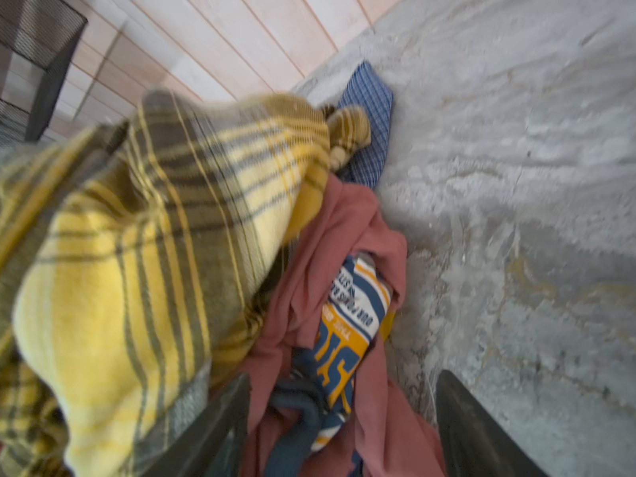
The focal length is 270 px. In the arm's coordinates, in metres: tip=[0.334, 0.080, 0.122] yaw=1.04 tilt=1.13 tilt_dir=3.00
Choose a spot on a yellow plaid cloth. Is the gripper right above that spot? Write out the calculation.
Yellow plaid cloth: at (136, 225)
Where the gripper would land: (444, 389)
Error right in the picture ≈ -0.055 m
Error up in the picture ≈ 0.054 m
Picture right, in the arm's axes = (cos(yaw), sin(yaw)) = (cos(1.04), sin(1.04)) = (0.506, 0.862)
Picture up, in the arm's axes = (-sin(yaw), cos(yaw)) = (-0.862, 0.506)
Move = error right × picture right + error up × picture up = -0.055 × (0.506, 0.862) + 0.054 × (-0.862, 0.506) = (-0.074, -0.020) m
New position = tip + move = (0.334, 0.080) + (-0.074, -0.020) = (0.260, 0.060) m
Distance to move = √((-0.074)² + (-0.020)²) = 0.077 m
Lined up (within 0.02 m)? 0.077 ≥ 0.02, so no
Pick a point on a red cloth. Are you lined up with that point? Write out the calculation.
Red cloth: at (396, 441)
Where the gripper would land: (444, 389)
Error right in the picture ≈ -0.019 m
Error up in the picture ≈ -0.024 m
Picture right, in the arm's axes = (cos(yaw), sin(yaw)) = (cos(1.04), sin(1.04)) = (0.506, 0.862)
Picture up, in the arm's axes = (-sin(yaw), cos(yaw)) = (-0.862, 0.506)
Move = error right × picture right + error up × picture up = -0.019 × (0.506, 0.862) + (-0.024) × (-0.862, 0.506) = (0.011, -0.029) m
New position = tip + move = (0.334, 0.080) + (0.011, -0.029) = (0.345, 0.051) m
Distance to move = √(0.011² + (-0.029)²) = 0.031 m
Lined up (within 0.02 m)? 0.031 ≥ 0.02, so no
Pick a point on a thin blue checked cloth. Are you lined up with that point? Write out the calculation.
Thin blue checked cloth: at (366, 92)
Where the gripper would land: (444, 389)
Error right in the picture ≈ -0.021 m
Error up in the picture ≈ 0.267 m
Picture right, in the arm's axes = (cos(yaw), sin(yaw)) = (cos(1.04), sin(1.04)) = (0.506, 0.862)
Picture up, in the arm's axes = (-sin(yaw), cos(yaw)) = (-0.862, 0.506)
Move = error right × picture right + error up × picture up = -0.021 × (0.506, 0.862) + 0.267 × (-0.862, 0.506) = (-0.241, 0.117) m
New position = tip + move = (0.334, 0.080) + (-0.241, 0.117) = (0.093, 0.197) m
Distance to move = √((-0.241)² + 0.117²) = 0.268 m
Lined up (within 0.02 m)? 0.268 ≥ 0.02, so no
